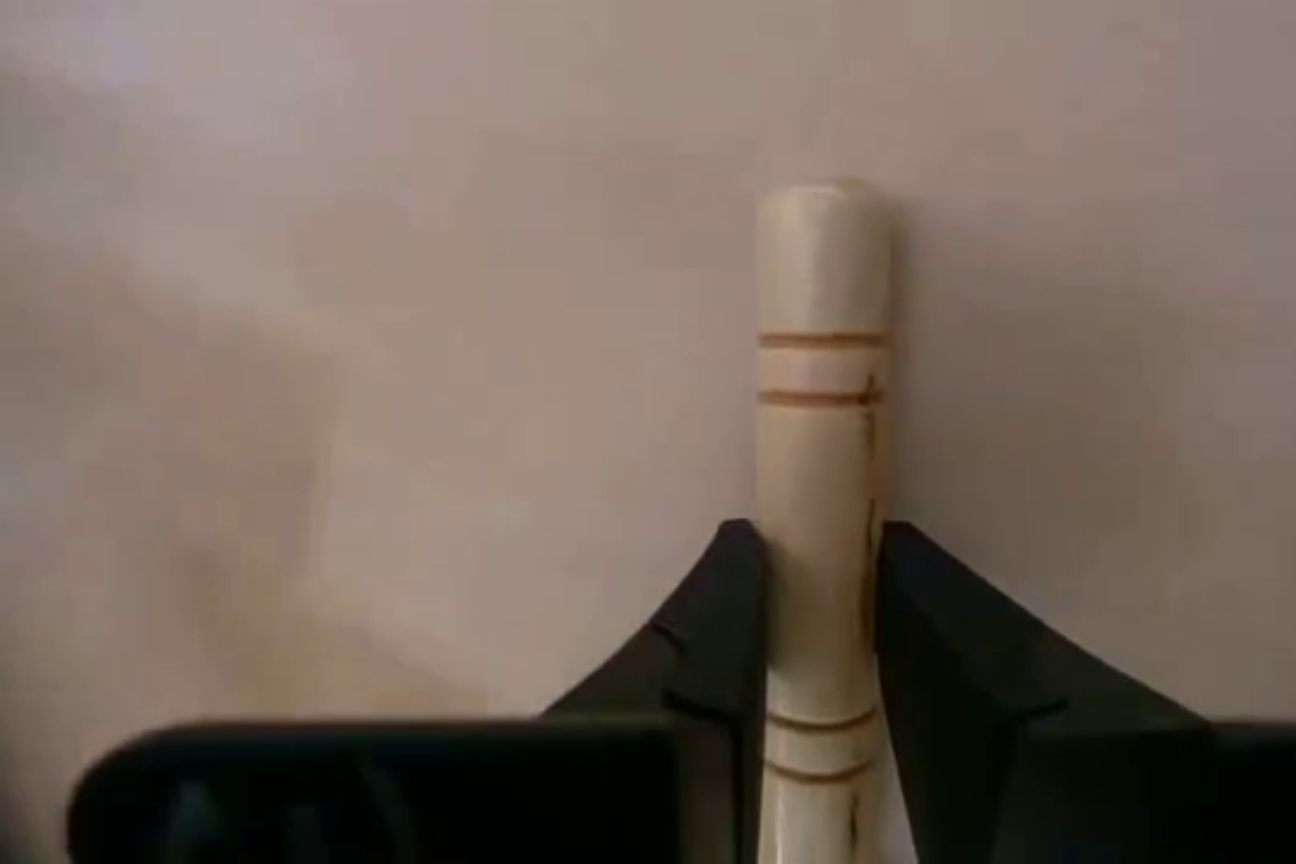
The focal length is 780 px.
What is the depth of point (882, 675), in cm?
9.7
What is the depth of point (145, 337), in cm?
14.6
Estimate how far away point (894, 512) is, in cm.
10.6
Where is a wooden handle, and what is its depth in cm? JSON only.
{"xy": [822, 241], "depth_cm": 9.3}
